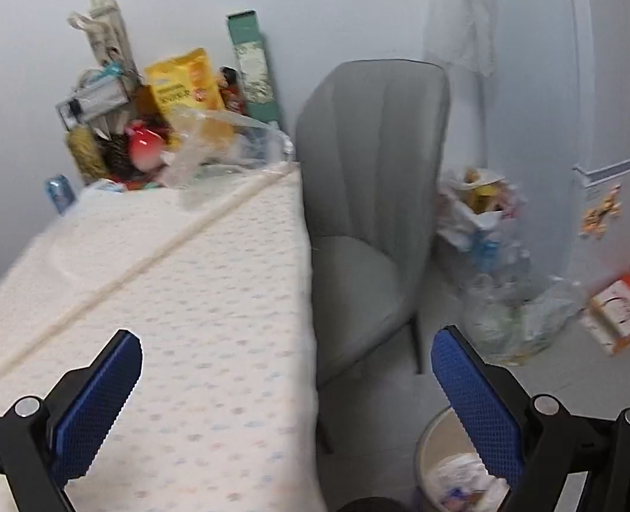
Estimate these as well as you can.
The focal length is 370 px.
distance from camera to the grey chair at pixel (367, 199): 92.3 cm
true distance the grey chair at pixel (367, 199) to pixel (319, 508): 76.2 cm
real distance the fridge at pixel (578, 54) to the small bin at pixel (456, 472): 98.6 cm
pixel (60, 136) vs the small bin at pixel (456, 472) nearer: The small bin at pixel (456, 472)
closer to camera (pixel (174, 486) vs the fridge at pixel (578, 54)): Pixel (174, 486)
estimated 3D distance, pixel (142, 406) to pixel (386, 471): 80.1 cm
